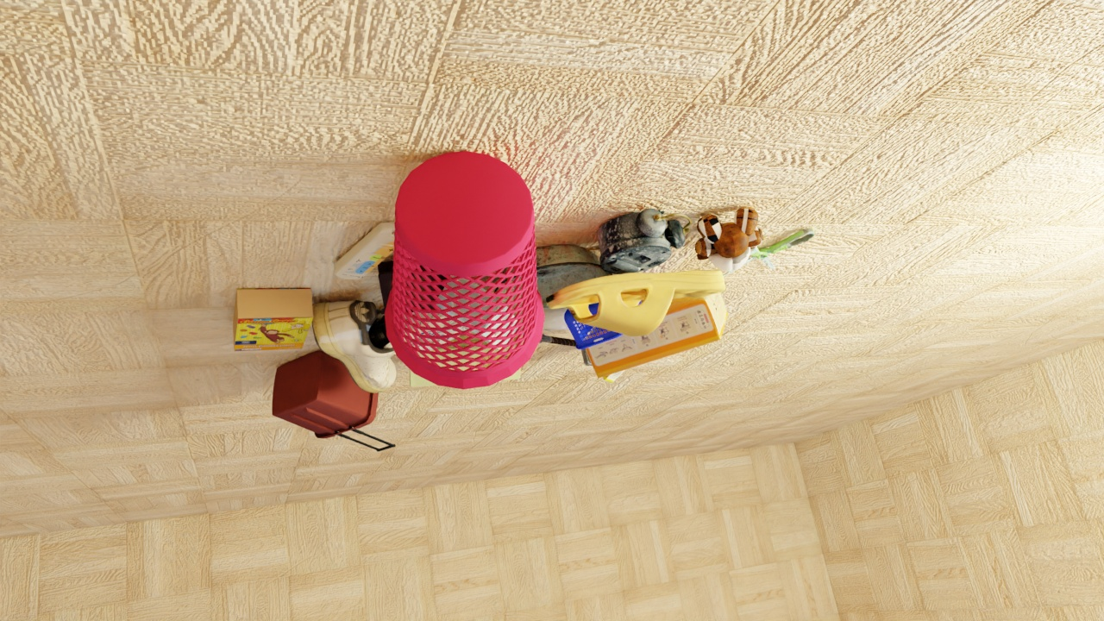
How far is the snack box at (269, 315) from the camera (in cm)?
103.4
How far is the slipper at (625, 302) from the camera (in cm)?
102.0
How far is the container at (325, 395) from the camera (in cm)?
132.0
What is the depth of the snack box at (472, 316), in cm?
104.6
